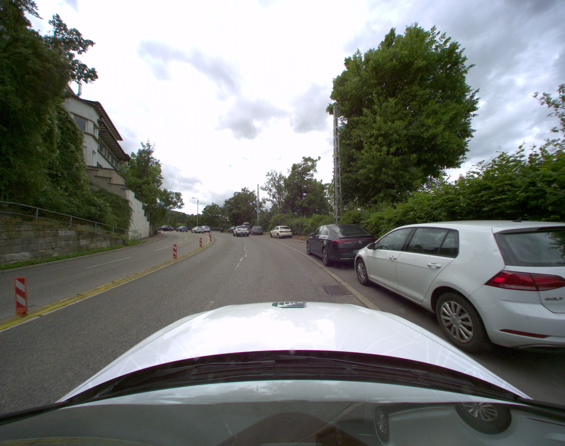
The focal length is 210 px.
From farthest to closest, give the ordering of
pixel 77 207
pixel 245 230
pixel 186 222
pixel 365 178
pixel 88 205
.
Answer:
pixel 186 222 → pixel 245 230 → pixel 88 205 → pixel 77 207 → pixel 365 178

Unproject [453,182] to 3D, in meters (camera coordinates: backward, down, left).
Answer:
(-4.53, -0.82, -3.58)

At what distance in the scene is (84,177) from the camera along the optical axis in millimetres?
15782

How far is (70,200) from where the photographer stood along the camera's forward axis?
47.0 feet

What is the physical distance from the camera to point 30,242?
993cm

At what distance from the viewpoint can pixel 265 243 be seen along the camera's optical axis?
17.8 meters

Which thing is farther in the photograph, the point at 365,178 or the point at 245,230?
the point at 245,230

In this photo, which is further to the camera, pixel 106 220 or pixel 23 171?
pixel 106 220

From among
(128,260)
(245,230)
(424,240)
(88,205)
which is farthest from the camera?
(245,230)

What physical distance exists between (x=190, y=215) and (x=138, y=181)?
147ft

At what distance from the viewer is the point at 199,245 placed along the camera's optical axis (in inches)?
690

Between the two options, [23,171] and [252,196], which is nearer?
[23,171]

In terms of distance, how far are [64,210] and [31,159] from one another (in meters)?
3.82

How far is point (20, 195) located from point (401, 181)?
2018 centimetres

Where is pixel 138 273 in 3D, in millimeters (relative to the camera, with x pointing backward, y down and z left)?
(-6886, 1663, 4827)

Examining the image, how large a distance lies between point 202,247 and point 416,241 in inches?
554

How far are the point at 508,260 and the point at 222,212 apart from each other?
231 feet

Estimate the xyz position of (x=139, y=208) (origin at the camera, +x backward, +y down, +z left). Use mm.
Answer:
(-24396, -1512, 17007)

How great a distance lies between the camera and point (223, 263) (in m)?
8.66

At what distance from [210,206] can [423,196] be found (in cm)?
6821

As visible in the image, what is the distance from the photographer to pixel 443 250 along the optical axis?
272 cm

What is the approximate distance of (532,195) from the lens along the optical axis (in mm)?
3305

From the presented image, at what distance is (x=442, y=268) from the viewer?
268 centimetres
